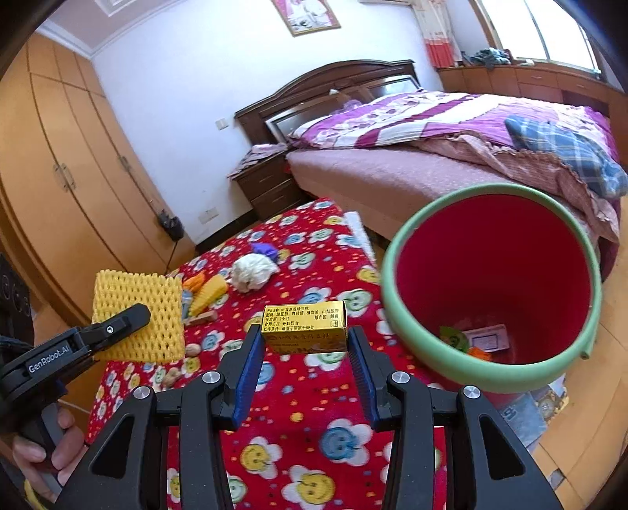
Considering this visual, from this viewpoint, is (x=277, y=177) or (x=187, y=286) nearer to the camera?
(x=187, y=286)

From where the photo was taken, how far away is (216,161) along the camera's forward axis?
1.838 m

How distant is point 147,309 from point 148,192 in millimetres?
1834

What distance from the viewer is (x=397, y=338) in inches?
7.25

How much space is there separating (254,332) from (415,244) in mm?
228

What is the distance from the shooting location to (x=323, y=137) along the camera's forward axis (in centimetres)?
145.4

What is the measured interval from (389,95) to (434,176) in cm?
208.4

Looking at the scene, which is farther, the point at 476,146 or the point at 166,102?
the point at 166,102

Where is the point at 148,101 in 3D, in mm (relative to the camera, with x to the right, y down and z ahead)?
(-1362, -1418, 1353)

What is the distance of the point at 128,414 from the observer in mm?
49

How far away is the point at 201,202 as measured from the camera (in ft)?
6.395

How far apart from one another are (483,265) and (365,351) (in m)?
0.312

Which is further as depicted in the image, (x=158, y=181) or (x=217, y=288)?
(x=158, y=181)

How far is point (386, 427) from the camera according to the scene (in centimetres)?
6.3

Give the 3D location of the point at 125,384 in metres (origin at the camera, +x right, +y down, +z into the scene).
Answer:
(-0.315, 0.199, 0.293)

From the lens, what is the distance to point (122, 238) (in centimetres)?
94.0

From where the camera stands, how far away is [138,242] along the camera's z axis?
1.087 meters
